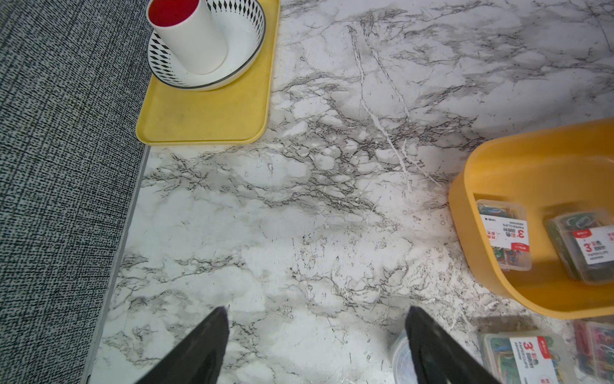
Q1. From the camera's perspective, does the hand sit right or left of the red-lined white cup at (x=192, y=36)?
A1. Right

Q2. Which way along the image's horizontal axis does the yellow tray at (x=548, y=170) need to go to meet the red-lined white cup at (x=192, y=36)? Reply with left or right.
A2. Left

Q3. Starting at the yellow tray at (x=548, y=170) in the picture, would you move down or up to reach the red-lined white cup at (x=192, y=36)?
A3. Up

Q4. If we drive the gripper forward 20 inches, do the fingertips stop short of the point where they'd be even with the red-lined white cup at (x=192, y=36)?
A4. No

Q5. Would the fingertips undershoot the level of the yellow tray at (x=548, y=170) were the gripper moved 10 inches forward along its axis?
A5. No

